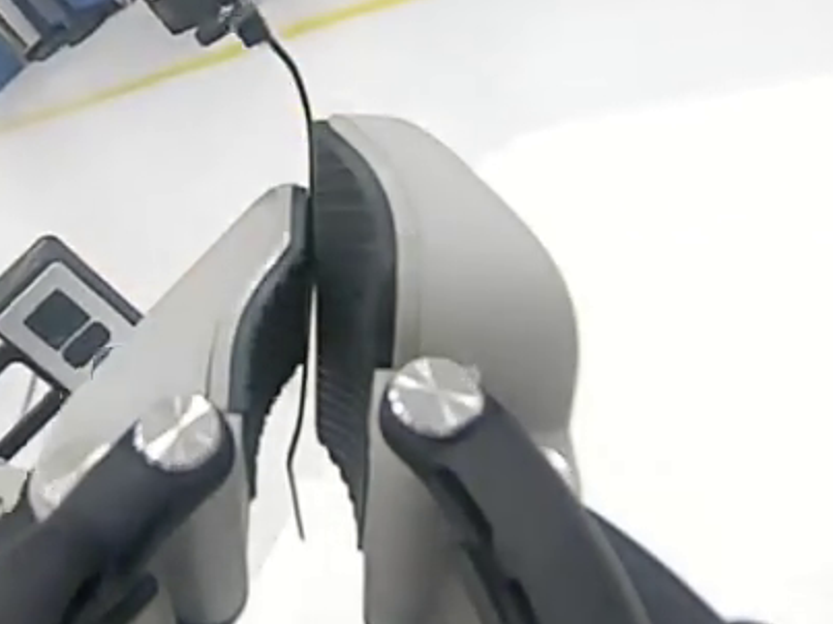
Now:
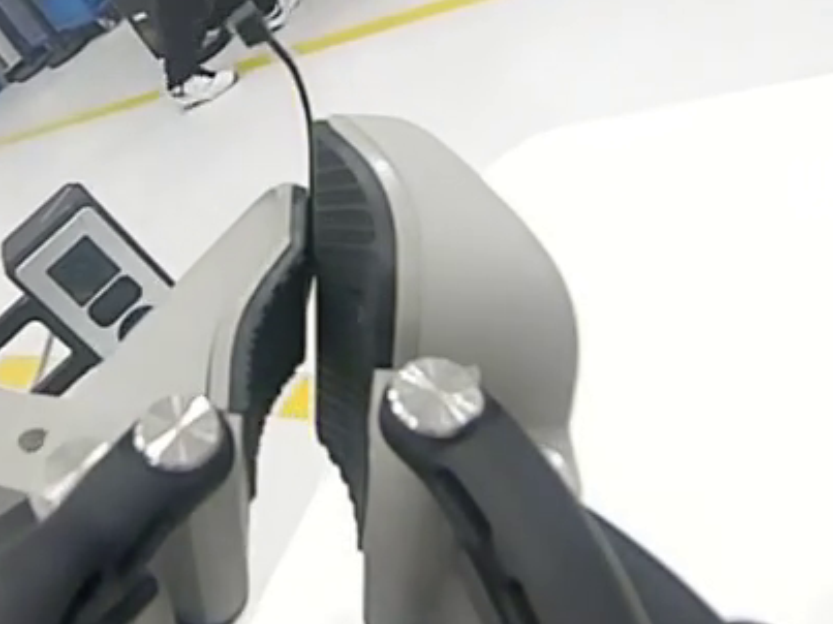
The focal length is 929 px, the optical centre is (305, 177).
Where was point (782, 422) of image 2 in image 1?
[726, 428]
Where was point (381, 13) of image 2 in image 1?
out of view
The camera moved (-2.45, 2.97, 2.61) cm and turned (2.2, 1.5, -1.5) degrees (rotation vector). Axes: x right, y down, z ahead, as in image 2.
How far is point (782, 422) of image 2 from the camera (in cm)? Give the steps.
Same point in image 1: (726, 428)
Lens distortion: small
With the camera's turn undone = (726, 428) rotated by (-2.2, -1.5, 1.5) degrees = (694, 474)
Disparity in x = 694 − 782 = -88 px
Pixels from centre = 694 − 305 = 389 px
Depth = (focal length × move right − pixels from centre × move ahead) ÷ disparity = (929 × (-2.45) − 389 × 2.61) ÷ (-88) = (-2276.05 − 1015.29) ÷ (-88) = -3291.34 ÷ (-88) = 37.4 cm
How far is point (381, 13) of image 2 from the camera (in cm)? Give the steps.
Same point in image 1: out of view, so can't triangulate
Depth ≈ 305.7 cm
